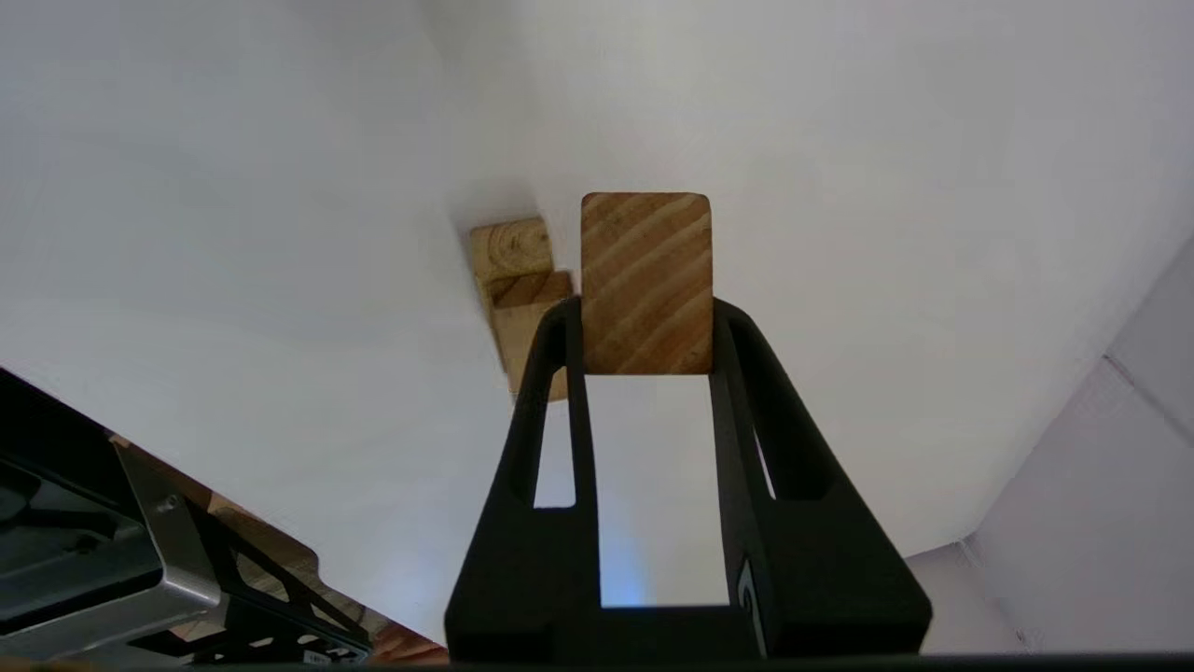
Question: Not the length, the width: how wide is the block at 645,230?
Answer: 0.024 metres

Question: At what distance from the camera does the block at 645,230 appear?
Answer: 0.109 metres

